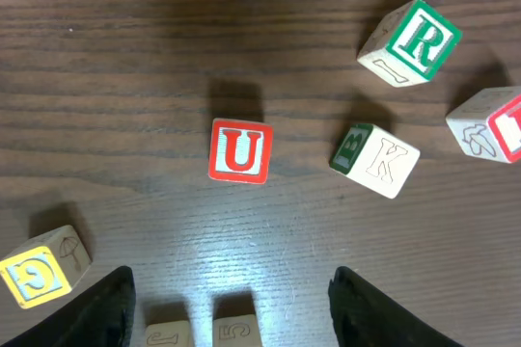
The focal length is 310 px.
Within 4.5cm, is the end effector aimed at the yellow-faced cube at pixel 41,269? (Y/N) N
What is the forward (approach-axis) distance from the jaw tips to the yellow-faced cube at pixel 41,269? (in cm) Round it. Around 6cm
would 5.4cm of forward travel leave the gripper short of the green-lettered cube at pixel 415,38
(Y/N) Y
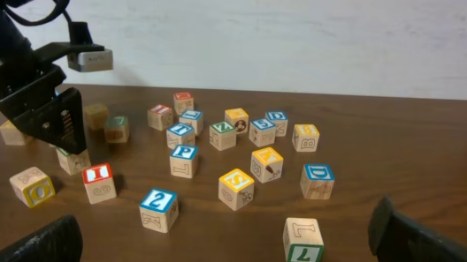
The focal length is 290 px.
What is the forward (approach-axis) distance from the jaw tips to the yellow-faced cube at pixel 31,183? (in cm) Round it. Around 19cm
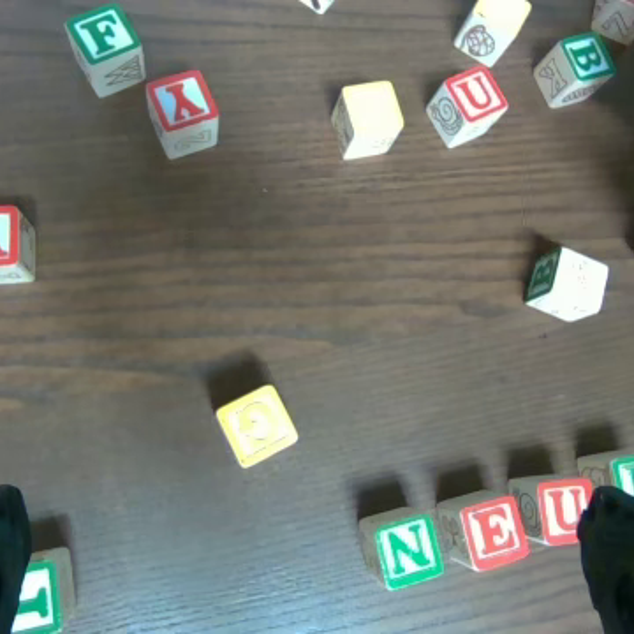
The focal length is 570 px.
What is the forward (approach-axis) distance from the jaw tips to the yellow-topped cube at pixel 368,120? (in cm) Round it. Around 25cm
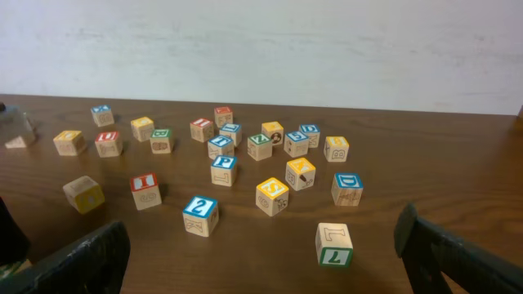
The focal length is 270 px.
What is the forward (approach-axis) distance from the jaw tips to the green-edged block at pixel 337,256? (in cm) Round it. Around 12cm
